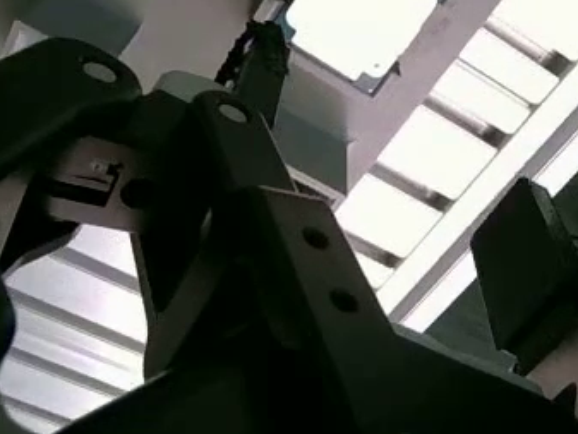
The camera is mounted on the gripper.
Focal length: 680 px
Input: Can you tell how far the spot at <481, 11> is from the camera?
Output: 24.4 cm
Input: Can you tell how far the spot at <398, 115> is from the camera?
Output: 27.2 cm
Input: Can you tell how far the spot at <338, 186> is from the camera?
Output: 25.2 cm
